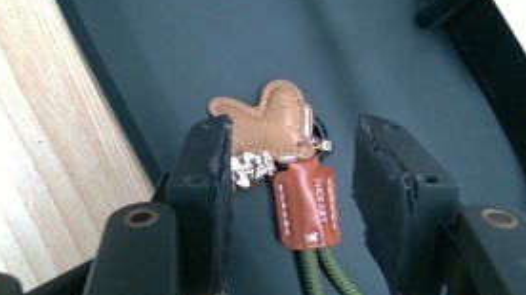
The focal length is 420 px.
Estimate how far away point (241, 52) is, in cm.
18.7
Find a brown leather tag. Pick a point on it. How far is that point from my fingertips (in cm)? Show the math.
Where the fingertips would meet: at (291, 149), depth ≈ 11.2 cm
Brown leather tag: at (305, 181), depth ≈ 16.6 cm
Ahead = object depth - fingertip depth = 16.6 - 11.2 = 5.4 cm
Right of the fingertips ≈ 1.0 cm
Down from the fingertips ≈ 1.6 cm
Distance = √(ahead² + right² + down²) = √(5.4² + 1.0² + 1.6²) = 5.7 cm
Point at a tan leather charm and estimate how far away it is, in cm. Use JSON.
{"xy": [275, 122], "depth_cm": 17.1}
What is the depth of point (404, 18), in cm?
19.5
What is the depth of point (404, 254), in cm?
7.4
